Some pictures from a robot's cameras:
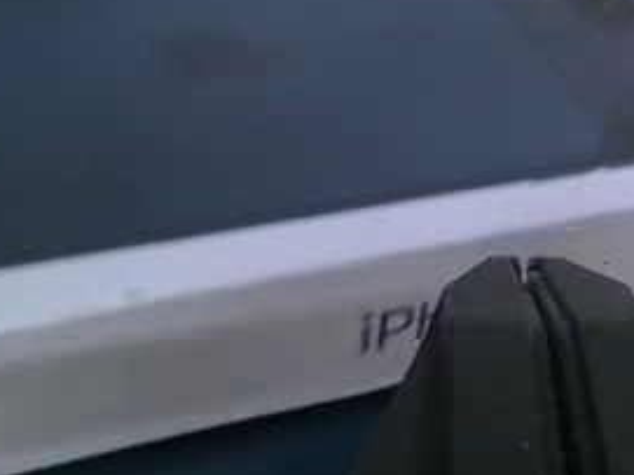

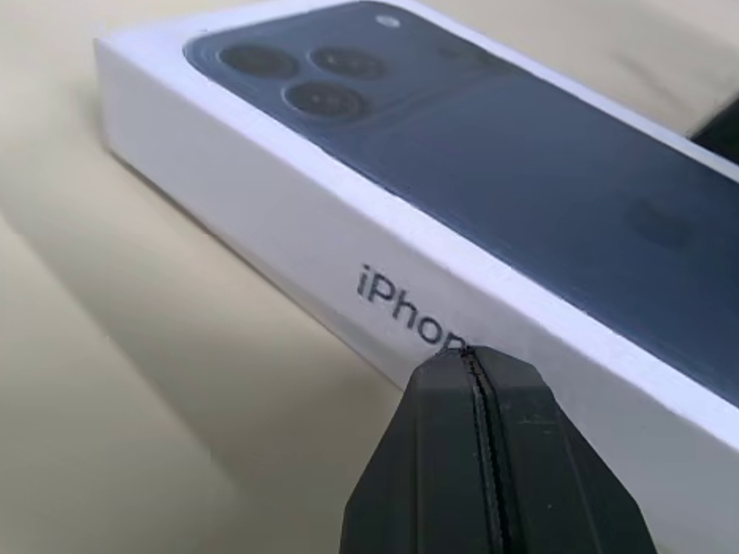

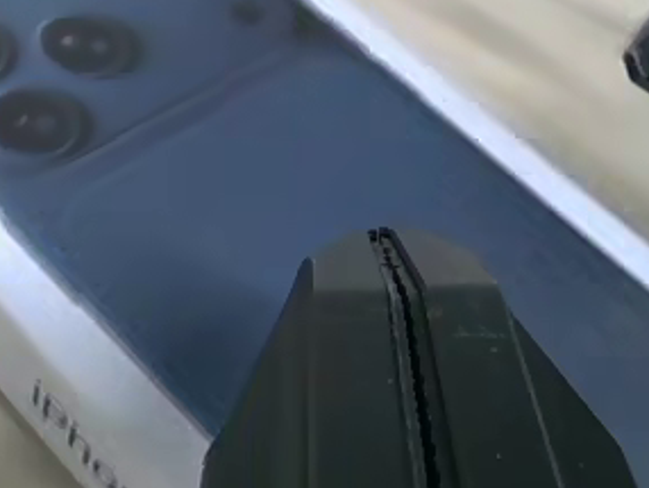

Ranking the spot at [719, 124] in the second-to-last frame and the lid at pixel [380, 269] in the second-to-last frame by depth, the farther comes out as the spot at [719, 124] in the second-to-last frame.
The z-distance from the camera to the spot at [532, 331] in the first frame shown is 7.5cm.
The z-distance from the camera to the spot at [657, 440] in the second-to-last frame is 8.6cm.
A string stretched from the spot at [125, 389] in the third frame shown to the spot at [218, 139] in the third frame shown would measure 5.0cm.
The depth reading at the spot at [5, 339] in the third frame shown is 13.1cm.
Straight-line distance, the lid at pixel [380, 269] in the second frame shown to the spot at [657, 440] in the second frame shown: 5.0cm.
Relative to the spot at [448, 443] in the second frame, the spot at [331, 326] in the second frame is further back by 5.8cm.
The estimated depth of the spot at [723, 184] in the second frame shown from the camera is 14.1cm.
